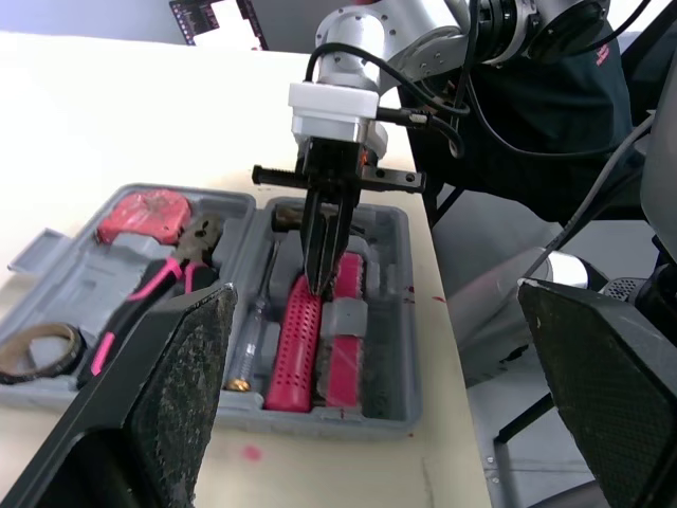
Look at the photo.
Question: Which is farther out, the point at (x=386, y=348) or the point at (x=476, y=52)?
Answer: point at (x=476, y=52)

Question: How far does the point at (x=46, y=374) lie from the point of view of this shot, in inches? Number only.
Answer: 8.5

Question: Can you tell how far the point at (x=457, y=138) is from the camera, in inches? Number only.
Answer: 10.6

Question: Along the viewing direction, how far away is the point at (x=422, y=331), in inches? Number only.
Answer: 10.5

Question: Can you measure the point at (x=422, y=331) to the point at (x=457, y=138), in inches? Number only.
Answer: 5.0

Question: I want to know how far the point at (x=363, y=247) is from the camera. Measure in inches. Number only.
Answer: 11.8

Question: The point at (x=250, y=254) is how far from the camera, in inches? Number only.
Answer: 11.2

